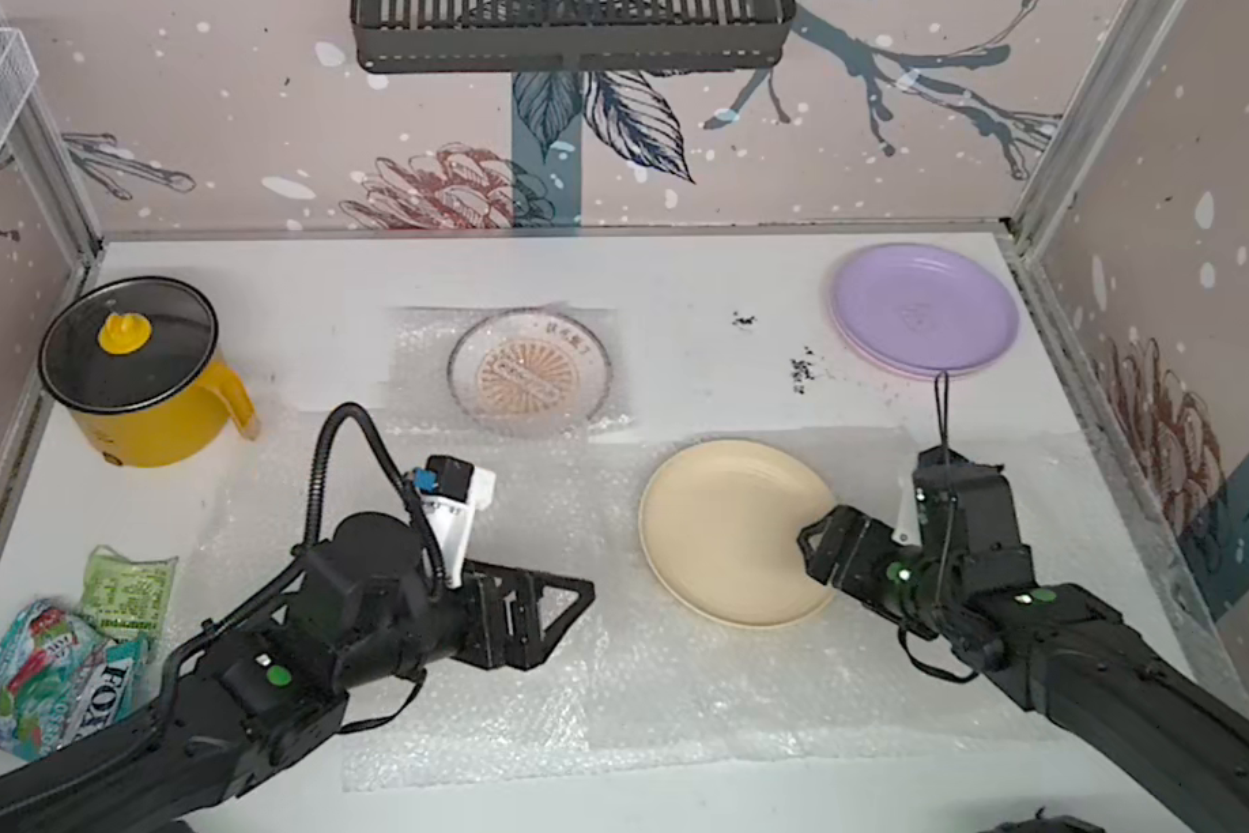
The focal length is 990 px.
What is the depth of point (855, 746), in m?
0.84
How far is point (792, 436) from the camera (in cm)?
102.0
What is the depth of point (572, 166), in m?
1.22
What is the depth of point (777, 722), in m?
0.84
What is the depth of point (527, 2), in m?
1.08
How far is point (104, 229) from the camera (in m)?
1.26
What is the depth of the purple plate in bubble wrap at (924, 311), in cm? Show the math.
True size ≈ 20.8 cm
Endpoints: (829, 311), (1018, 311)
Size in pixels = 1018 - 829 = 189 px
Depth = focal length * true size / size in pixels = 990 * 20.8 / 189 = 109.0 cm
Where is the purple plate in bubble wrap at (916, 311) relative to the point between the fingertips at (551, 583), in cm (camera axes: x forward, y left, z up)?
35.8, -43.7, 21.7
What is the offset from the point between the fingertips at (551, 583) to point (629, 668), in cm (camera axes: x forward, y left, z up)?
9.2, -7.3, -10.0
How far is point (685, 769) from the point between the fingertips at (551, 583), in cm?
21.0
